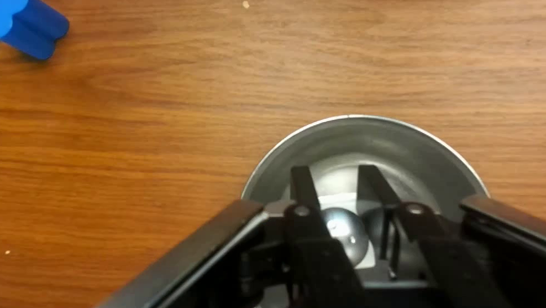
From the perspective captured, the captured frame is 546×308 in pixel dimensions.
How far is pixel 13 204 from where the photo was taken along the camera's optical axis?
0.283 metres

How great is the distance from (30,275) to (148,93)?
14.8 centimetres

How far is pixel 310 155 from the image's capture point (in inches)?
8.76

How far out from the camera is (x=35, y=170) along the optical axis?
0.284 meters

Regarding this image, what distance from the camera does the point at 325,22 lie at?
0.849 ft

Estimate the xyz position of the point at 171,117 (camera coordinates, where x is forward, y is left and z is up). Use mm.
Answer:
(271, 68, 25)

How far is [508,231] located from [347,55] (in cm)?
16.2

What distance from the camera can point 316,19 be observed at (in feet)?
0.852

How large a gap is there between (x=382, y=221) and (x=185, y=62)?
0.185 m

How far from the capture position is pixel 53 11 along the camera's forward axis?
27.6 cm

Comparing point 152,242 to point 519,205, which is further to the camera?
point 152,242

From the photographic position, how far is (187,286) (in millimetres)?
91

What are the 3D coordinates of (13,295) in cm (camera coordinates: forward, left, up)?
(27.5, 17.7, -9.6)

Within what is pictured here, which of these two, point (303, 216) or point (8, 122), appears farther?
point (8, 122)

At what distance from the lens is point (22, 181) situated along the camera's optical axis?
11.18 inches

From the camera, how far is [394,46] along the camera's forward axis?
0.249 metres

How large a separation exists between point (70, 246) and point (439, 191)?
0.236m

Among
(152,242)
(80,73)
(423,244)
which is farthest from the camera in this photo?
(80,73)

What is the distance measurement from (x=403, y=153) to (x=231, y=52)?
128 millimetres

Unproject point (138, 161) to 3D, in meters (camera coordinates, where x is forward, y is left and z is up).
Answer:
(0.271, 0.090, -0.005)

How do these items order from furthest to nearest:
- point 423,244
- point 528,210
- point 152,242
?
point 152,242 > point 528,210 > point 423,244

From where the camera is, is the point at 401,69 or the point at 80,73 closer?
the point at 401,69
